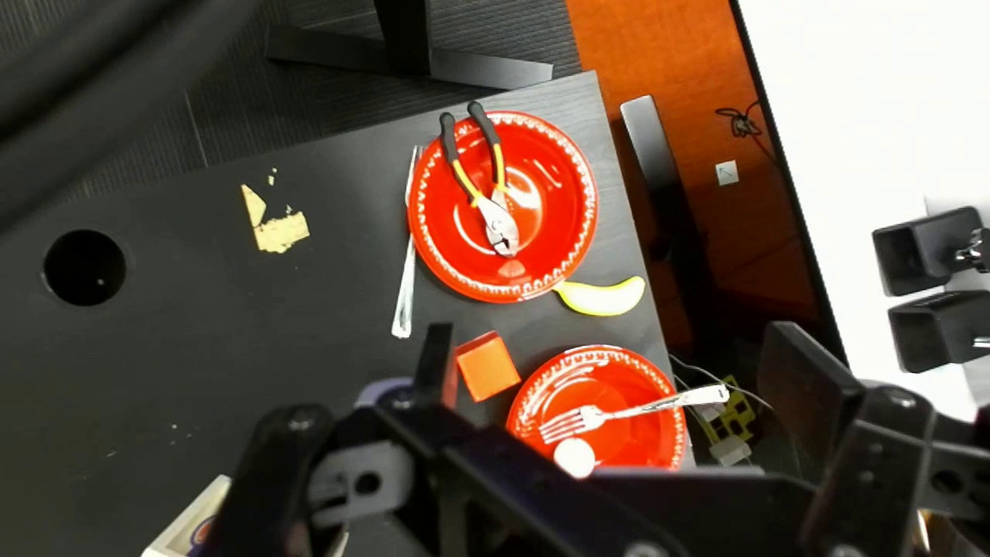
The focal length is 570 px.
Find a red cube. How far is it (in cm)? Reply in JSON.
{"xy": [487, 366], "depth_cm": 53.8}
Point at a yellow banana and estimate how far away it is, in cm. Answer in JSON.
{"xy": [603, 297], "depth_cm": 57.2}
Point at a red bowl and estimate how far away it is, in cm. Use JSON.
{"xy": [638, 370], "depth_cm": 55.8}
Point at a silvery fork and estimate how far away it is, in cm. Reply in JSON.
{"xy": [590, 417], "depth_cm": 57.7}
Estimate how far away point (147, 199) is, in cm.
54.1
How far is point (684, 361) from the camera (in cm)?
141.2
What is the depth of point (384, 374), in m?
0.578
